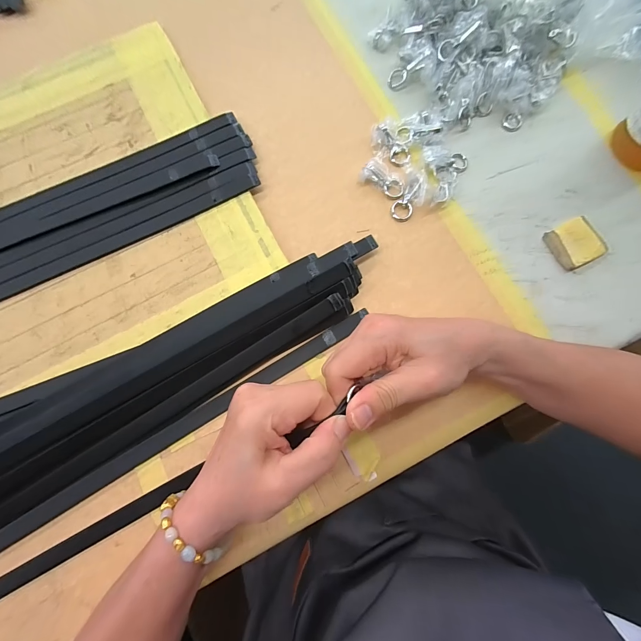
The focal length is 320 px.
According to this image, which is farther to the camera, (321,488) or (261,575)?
(261,575)

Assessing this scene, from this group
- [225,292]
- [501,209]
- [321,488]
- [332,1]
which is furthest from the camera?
[332,1]

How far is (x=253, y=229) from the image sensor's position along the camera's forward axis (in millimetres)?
329

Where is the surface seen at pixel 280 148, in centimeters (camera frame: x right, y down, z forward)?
(-4.5, -19.4, 35.9)

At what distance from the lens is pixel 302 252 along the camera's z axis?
333mm

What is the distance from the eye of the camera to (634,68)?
0.382m

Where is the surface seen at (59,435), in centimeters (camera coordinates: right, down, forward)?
(-22.8, 10.0, 27.9)

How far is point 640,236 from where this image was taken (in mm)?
333

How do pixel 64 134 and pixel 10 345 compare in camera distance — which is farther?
pixel 64 134

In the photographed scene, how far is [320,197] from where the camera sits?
352 millimetres

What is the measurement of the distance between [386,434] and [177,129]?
38.7cm

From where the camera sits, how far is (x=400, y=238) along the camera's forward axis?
0.338 metres

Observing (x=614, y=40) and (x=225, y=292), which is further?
(x=614, y=40)

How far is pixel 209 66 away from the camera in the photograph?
0.372m

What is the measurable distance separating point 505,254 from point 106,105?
18.44 inches

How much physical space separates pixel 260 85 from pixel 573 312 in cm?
42.0

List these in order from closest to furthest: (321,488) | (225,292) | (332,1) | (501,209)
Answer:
1. (321,488)
2. (225,292)
3. (501,209)
4. (332,1)

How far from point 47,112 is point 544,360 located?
556mm

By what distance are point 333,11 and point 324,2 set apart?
17 millimetres

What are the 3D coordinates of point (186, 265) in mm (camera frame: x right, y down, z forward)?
(-136, -56, 324)

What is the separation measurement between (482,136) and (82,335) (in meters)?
0.475

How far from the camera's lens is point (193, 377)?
0.296 m

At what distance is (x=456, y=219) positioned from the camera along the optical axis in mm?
343
